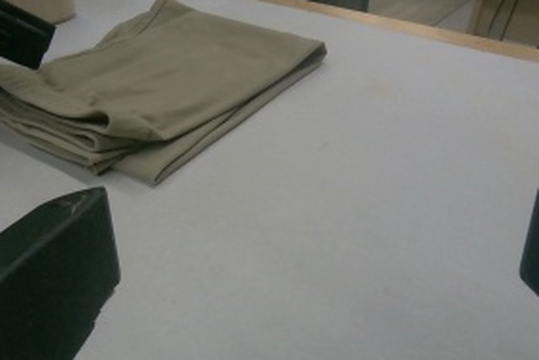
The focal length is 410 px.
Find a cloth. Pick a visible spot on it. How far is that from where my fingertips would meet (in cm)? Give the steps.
Where the fingertips would meet: pixel (321, 226), depth ≈ 11.2 cm
Cloth: pixel (110, 120), depth ≈ 23.3 cm
Ahead = object depth - fingertip depth = 23.3 - 11.2 = 12.1 cm
Right of the fingertips ≈ -11.0 cm
Down from the fingertips ≈ -5.3 cm
Distance = √(ahead² + right² + down²) = √(12.1² + (-11.0)² + (-5.3)²) = 17.2 cm
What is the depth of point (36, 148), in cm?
27.0
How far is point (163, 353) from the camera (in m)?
0.163
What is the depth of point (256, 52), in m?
0.360
